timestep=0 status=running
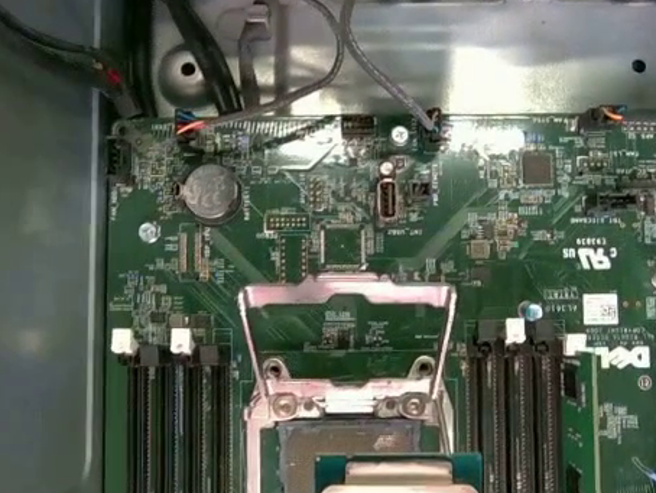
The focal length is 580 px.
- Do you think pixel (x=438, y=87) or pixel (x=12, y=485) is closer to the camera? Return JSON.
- {"result": "pixel (x=12, y=485)"}
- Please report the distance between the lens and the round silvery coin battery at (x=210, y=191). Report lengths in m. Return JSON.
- {"result_m": 0.213}
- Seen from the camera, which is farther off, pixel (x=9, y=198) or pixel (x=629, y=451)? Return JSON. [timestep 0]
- {"result": "pixel (x=629, y=451)"}
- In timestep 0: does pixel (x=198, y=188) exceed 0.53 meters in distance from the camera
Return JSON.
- {"result": false}
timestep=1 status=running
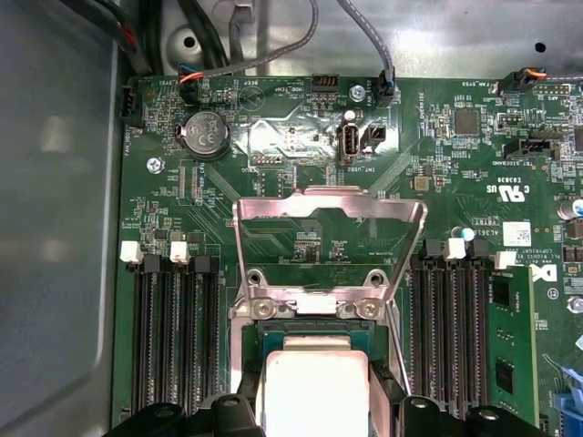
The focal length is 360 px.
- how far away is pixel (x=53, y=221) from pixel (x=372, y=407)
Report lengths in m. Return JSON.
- {"result_m": 0.134}
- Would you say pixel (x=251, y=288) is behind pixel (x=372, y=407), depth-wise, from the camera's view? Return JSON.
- {"result": true}
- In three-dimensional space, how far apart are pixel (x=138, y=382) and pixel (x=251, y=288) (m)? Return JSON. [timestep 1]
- {"result_m": 0.065}
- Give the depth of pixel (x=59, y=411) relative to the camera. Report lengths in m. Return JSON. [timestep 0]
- {"result_m": 0.186}
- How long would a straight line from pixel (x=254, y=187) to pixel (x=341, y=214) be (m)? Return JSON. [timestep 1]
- {"result_m": 0.042}
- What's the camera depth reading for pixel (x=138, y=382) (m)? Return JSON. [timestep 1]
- {"result_m": 0.158}
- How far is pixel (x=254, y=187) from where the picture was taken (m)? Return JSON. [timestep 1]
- {"result_m": 0.167}
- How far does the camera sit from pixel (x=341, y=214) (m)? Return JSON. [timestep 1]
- {"result_m": 0.167}
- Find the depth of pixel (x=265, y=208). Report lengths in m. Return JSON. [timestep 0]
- {"result_m": 0.217}
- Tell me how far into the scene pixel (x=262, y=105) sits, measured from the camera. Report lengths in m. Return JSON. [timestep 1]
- {"result_m": 0.170}
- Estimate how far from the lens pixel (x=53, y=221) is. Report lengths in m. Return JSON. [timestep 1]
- {"result_m": 0.124}
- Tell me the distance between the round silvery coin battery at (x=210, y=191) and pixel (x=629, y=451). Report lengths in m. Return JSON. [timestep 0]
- {"result_m": 0.182}
